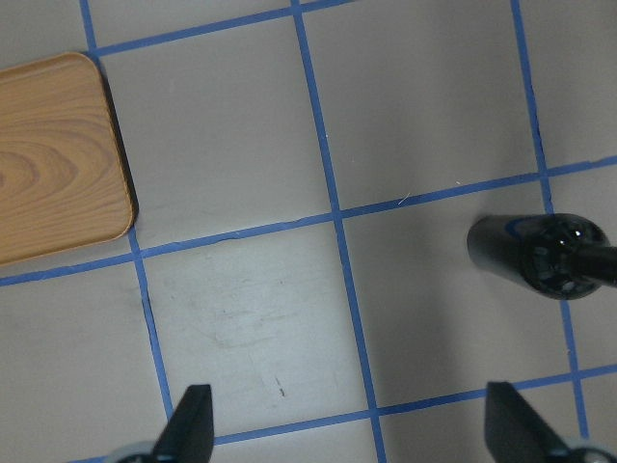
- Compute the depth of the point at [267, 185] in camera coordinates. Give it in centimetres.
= 52.1
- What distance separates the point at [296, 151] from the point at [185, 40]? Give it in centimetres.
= 18.0
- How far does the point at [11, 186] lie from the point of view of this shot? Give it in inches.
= 20.7
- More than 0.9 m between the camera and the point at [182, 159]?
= No.
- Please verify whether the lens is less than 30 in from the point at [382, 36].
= Yes.
